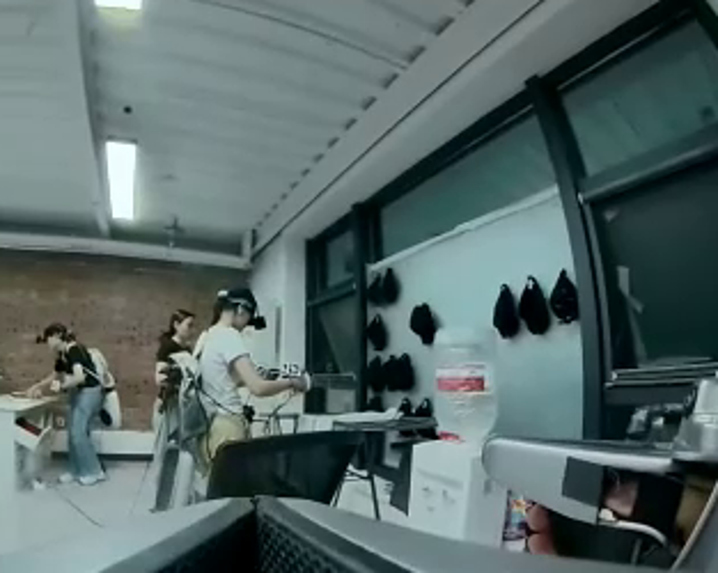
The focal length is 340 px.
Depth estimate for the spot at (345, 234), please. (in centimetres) It's roughly 457.5 centimetres from the lens.
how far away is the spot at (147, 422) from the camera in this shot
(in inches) Maybe 172.4 inches.
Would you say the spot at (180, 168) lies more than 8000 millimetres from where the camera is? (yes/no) No.
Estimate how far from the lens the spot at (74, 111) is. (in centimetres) 203.9 centimetres, roughly.
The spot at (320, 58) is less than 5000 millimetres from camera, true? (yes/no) Yes.
